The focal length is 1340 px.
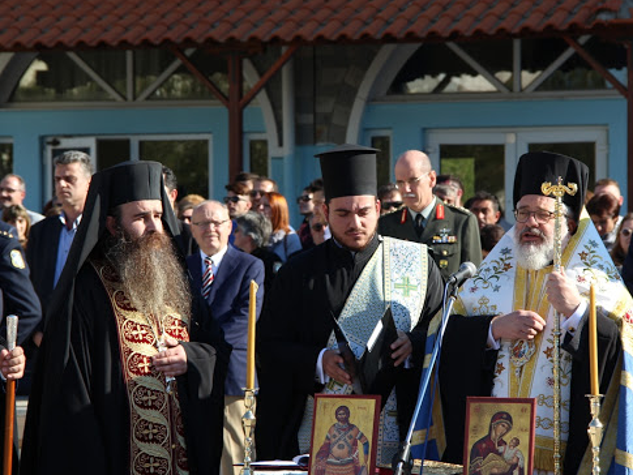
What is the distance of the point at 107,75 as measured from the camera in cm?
1611

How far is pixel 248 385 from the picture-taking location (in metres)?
4.69

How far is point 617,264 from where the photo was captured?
9.47 meters

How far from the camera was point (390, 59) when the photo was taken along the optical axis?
1504 cm

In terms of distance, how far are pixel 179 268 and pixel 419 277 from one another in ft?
3.44

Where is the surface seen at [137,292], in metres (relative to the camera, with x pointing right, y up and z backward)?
(-0.76, -0.23, -5.66)

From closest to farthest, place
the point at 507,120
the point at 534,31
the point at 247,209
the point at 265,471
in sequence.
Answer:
1. the point at 265,471
2. the point at 247,209
3. the point at 534,31
4. the point at 507,120

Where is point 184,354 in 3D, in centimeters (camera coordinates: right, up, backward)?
(-55, -49, -560)

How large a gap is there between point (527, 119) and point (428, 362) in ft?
32.1

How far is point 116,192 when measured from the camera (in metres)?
5.70

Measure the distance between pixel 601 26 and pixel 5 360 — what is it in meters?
8.06

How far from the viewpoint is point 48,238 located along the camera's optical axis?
884cm

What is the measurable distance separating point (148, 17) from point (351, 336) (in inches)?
346

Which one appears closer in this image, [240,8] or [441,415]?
[441,415]

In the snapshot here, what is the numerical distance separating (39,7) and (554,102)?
18.7 ft

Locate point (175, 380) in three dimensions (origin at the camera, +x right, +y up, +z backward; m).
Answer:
(-0.60, -0.61, -5.68)

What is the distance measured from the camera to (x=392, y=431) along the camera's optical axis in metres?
5.66

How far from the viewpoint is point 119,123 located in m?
16.0

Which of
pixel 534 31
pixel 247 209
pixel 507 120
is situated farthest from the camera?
pixel 507 120

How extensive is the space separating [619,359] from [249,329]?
151 centimetres

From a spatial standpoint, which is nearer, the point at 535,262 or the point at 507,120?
the point at 535,262

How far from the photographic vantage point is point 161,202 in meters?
5.79
